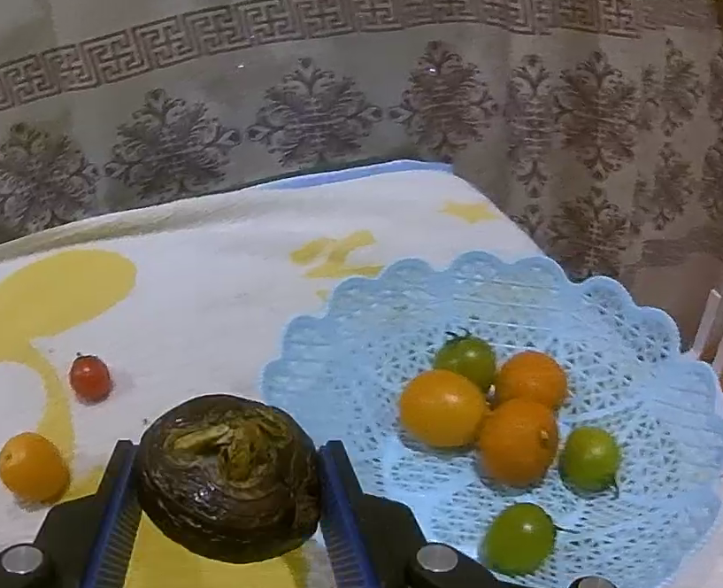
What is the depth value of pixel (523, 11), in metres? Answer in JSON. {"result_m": 0.462}
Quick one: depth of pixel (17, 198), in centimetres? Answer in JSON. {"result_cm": 50.6}
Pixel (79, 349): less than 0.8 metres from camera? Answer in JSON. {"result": true}
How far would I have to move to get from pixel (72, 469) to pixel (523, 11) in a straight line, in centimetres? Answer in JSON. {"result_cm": 53.2}
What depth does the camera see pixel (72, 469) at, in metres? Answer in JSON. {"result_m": 0.263}
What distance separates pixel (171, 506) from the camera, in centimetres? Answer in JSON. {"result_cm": 9.8}
